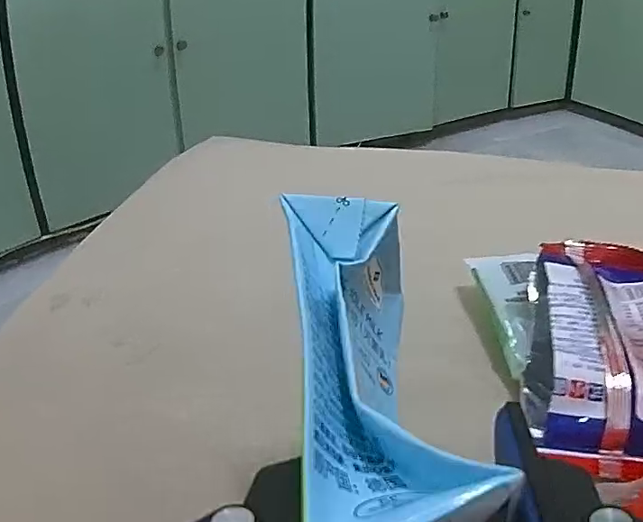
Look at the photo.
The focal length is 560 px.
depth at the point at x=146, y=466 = 211 mm
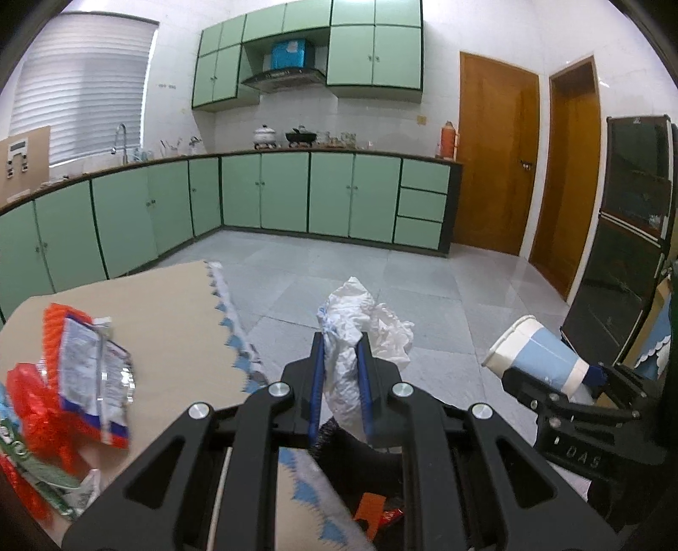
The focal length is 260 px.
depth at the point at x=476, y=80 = 1711 mm
